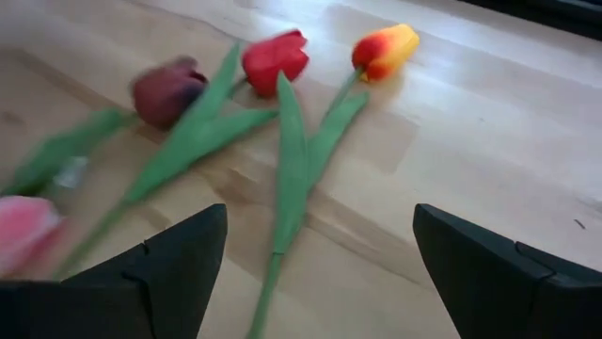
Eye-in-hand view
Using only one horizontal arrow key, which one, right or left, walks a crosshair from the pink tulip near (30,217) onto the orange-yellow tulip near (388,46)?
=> Right
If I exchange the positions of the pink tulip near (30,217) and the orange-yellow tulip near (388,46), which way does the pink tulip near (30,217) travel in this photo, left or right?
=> Right
